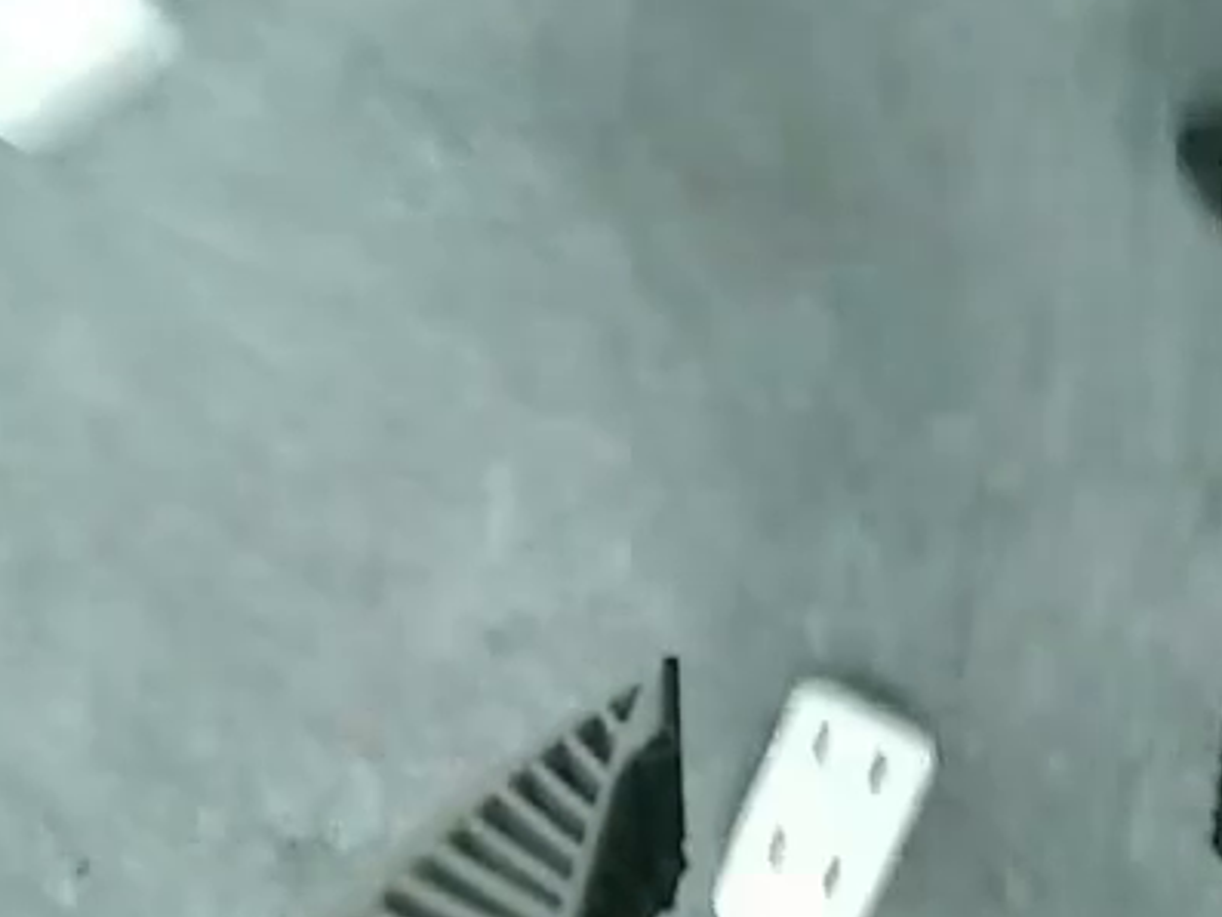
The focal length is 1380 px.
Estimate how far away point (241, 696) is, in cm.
32.1
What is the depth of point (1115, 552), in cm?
29.5
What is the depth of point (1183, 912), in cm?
28.5
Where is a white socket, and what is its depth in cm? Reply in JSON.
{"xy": [823, 832], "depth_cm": 28.7}
